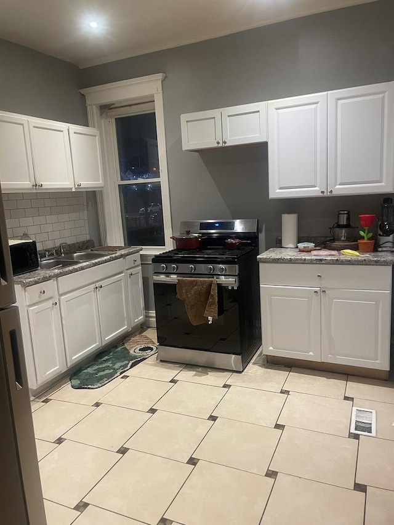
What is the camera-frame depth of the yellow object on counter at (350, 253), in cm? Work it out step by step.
Opposite edges: (340, 251), (359, 254)
Physical span across the line of sight: about 14.4 cm
Apparent span = sqrt((359 - 340)^2 + (254 - 251)^2) = 19 px
Focal length: about 410 px
Distance from the camera = focal length * physical span / apparent span = 410 * 14.4 / 19 = 310.7 cm
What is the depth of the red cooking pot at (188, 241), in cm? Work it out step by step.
Opposite edges: (170, 238), (201, 236)
Physical span across the line of sight: about 27.2 cm
Apparent span = sqrt((201 - 170)^2 + (238 - 236)^2) = 31 px
Distance from the camera = focal length * physical span / apparent span = 410 * 27.2 / 31 = 359.7 cm
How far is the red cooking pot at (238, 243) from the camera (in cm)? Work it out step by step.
Opposite edges: (224, 244), (250, 240)
Physical span across the line of sight: about 22.3 cm
Apparent span = sqrt((250 - 224)^2 + (244 - 240)^2) = 26 px
Distance from the camera = focal length * physical span / apparent span = 410 * 22.3 / 26 = 351.7 cm
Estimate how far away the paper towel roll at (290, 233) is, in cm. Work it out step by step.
Opposite edges: (290, 213), (290, 248)
Physical span across the line of sight: about 29.0 cm
Apparent span = 248 - 213 = 35 px
Distance from the camera = focal length * physical span / apparent span = 410 * 29.0 / 35 = 339.7 cm
